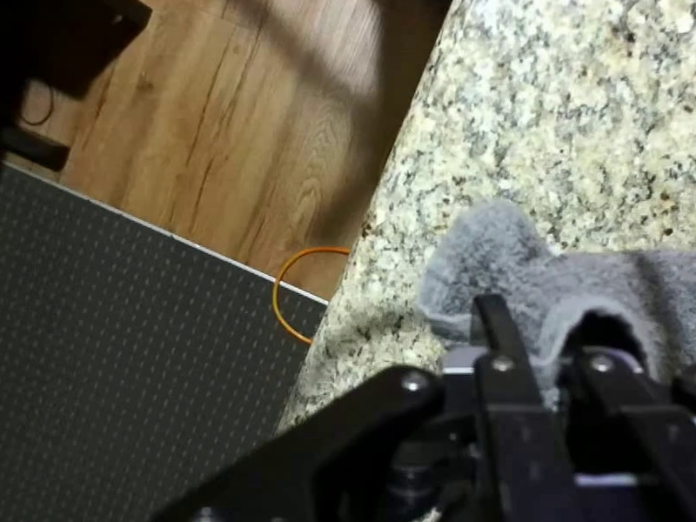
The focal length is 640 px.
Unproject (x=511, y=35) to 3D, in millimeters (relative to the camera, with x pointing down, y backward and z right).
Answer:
(-128, -358, 93)

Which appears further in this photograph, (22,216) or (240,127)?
(22,216)

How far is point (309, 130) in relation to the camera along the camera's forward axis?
1258mm

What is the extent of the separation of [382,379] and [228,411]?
126.0 cm

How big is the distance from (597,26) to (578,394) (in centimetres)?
28.3

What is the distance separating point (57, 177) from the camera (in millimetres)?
1363

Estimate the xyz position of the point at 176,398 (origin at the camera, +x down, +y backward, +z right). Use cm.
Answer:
(28.5, -134.3, -35.1)

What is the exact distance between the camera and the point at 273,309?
4.227ft

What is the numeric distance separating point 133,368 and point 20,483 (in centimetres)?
37.6

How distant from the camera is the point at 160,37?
4.253ft

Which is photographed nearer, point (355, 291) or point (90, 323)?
point (355, 291)

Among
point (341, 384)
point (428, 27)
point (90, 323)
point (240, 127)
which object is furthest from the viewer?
point (90, 323)

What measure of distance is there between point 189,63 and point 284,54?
0.192m

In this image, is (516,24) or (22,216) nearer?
(516,24)

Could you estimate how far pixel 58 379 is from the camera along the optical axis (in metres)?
1.391

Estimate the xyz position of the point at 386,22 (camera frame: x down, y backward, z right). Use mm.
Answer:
(-449, -1213, 75)

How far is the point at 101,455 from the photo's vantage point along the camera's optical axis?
138.8 cm

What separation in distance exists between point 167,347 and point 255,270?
248mm

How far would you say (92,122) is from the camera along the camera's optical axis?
1337 mm

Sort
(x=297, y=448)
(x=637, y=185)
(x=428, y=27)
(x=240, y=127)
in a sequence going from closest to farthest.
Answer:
(x=297, y=448) < (x=637, y=185) < (x=428, y=27) < (x=240, y=127)

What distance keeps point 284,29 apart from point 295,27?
2.1cm

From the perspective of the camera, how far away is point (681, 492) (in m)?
0.081

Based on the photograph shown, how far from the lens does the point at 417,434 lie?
4.65 inches
